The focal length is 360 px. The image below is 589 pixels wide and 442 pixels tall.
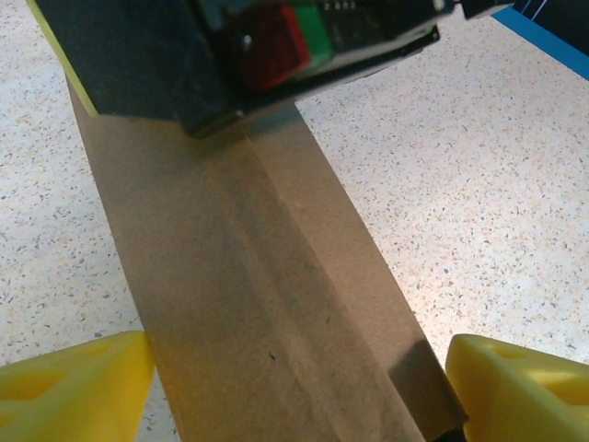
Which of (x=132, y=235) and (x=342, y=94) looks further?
(x=342, y=94)

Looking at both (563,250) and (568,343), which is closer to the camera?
(568,343)

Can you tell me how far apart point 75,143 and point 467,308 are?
35.2cm

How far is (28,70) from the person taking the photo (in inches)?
13.84

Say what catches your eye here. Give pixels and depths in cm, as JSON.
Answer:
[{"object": "paper box", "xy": [276, 303], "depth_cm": 8.4}]

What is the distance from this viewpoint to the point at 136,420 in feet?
0.284

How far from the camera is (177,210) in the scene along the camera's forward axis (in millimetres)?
97

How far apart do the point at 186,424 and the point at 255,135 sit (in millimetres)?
74

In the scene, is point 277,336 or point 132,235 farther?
point 132,235

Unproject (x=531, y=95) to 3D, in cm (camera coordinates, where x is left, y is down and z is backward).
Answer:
(-27.1, -14.3, -40.5)

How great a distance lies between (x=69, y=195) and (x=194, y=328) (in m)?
0.253

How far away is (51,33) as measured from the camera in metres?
0.072

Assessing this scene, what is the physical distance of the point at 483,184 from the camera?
33.0 cm

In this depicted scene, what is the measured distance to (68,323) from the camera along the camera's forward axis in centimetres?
23.6

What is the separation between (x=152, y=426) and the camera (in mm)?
212

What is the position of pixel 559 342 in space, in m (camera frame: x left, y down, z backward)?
(-0.194, 0.089, -0.260)

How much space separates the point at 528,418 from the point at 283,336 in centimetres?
4.9

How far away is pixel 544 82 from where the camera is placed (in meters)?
0.420
